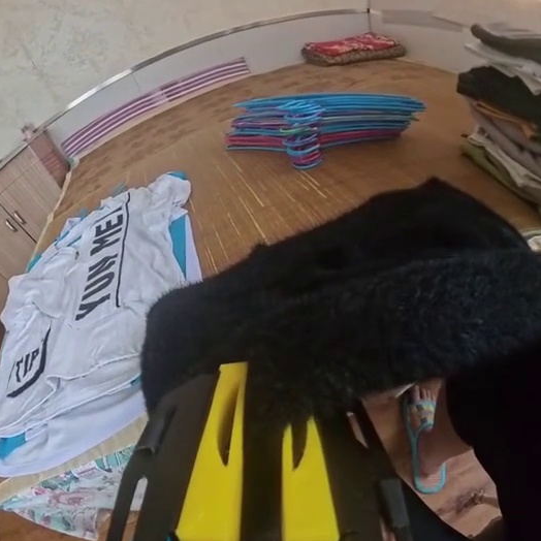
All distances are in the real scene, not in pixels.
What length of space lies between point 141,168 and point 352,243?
2.975ft

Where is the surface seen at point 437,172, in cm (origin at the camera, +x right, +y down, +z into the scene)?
(33.5, -22.1, 55.3)

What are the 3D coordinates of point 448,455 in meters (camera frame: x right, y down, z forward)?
(0.398, 0.369, 0.473)

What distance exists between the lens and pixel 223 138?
942 millimetres

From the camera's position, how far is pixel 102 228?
71.0 centimetres

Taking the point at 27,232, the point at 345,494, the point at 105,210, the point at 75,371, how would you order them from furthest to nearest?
the point at 27,232 > the point at 105,210 > the point at 75,371 > the point at 345,494

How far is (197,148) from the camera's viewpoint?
3.117 ft

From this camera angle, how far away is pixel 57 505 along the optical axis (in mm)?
322

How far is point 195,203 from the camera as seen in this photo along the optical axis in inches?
25.71

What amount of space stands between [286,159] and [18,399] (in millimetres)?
772

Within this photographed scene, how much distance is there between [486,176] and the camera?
531 millimetres

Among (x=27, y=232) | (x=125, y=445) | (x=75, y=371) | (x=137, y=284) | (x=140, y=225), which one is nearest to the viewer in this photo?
(x=125, y=445)

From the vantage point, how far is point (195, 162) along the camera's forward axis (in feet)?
2.784

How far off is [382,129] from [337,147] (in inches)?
4.64

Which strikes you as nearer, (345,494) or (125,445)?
(345,494)

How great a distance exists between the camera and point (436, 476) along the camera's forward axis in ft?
1.811

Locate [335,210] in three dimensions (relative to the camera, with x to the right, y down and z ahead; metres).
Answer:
(0.110, -0.108, 0.510)

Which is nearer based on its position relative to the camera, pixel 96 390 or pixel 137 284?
pixel 96 390

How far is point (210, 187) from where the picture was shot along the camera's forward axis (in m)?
0.694

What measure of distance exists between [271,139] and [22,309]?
0.755 metres

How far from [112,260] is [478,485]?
3.501ft

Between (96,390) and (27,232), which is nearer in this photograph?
(96,390)

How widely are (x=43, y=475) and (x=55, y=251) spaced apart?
63.6 cm
